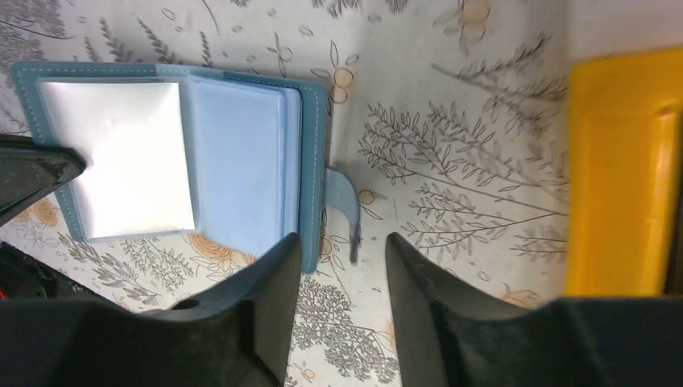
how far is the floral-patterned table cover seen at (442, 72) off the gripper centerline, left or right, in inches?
1.6 in to the right to line up with the floral-patterned table cover seen at (442, 72).
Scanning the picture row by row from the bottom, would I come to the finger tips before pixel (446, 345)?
No.
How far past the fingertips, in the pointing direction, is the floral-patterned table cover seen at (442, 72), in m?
The floral-patterned table cover seen at (442, 72): 0.052 m.
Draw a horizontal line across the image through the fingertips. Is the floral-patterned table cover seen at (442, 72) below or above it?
In the image, the floral-patterned table cover seen at (442, 72) is above the fingertips.
